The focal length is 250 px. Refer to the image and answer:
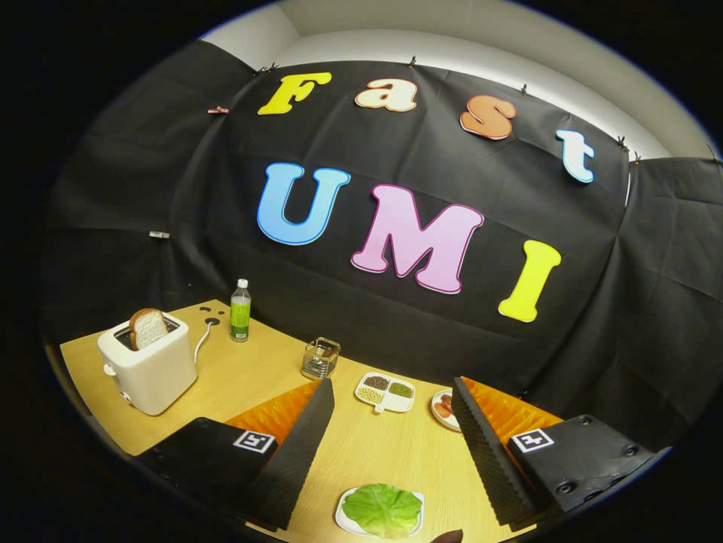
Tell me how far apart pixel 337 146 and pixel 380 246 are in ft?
1.356

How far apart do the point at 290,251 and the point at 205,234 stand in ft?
1.459

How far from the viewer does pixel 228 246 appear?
2.795 feet

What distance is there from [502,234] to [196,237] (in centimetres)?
115.6

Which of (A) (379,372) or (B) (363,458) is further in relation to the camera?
(A) (379,372)

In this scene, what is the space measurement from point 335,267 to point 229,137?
0.833 metres

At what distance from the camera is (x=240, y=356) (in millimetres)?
599

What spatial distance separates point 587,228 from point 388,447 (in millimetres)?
954

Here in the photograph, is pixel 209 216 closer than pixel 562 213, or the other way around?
pixel 562 213

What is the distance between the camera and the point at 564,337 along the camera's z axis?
2.056 feet

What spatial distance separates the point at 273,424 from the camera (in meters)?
0.086

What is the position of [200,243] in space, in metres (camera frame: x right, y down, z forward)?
(-0.691, -0.142, 0.884)

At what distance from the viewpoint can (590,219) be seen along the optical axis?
0.558 m

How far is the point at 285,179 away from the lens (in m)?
0.768

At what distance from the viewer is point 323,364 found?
1.929ft

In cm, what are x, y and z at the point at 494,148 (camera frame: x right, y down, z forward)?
(40.0, -46.0, 60.9)

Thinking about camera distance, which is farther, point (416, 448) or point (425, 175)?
point (425, 175)

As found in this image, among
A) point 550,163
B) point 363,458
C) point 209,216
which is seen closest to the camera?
point 363,458

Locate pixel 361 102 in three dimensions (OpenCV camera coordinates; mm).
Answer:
(-32, -682, 678)

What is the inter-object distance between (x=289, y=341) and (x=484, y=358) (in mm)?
652

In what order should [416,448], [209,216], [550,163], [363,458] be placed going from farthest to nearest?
[209,216], [550,163], [416,448], [363,458]

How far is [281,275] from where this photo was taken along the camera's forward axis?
0.812 metres

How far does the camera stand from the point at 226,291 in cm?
88.7
